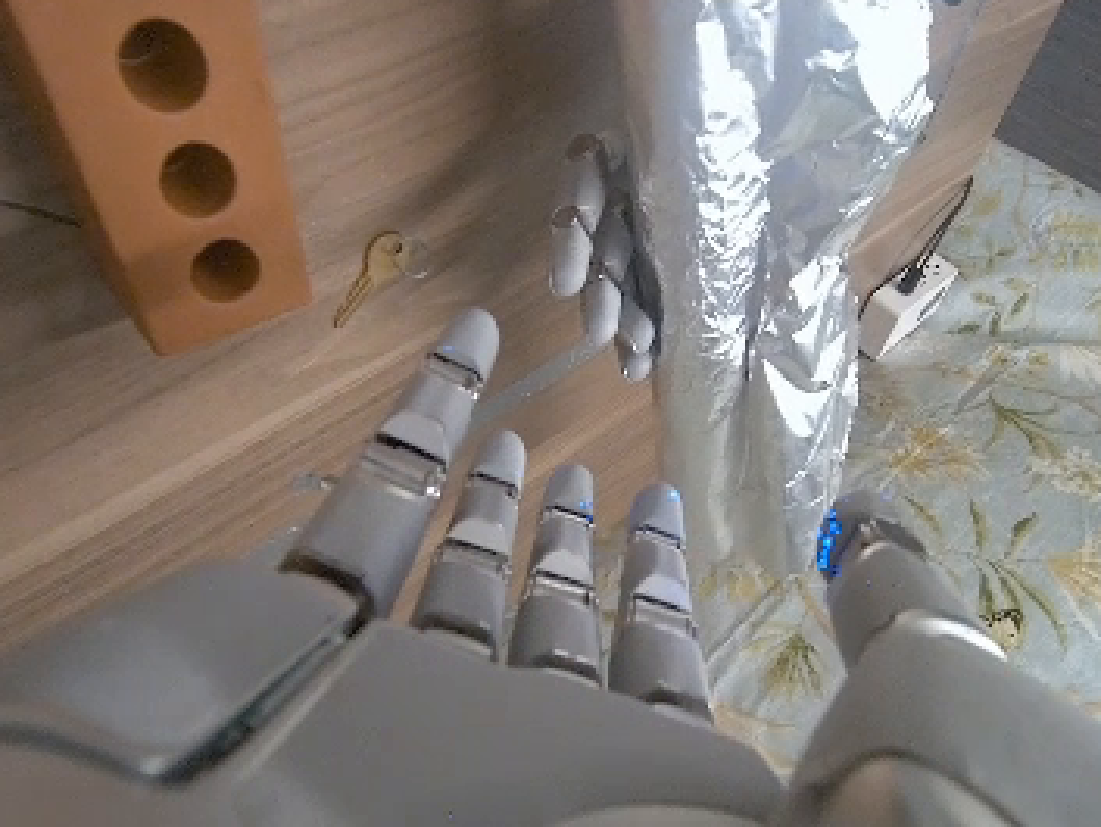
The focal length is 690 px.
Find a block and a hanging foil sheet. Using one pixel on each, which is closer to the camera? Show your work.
Block: at (138, 117), depth ~ 17.7 cm
Hanging foil sheet: at (778, 210), depth ~ 23.5 cm
Comparison: 17.7 < 23.5
Closer to the camera: block
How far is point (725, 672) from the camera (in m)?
0.591
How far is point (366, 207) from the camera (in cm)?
28.2
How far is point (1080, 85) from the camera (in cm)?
173.7
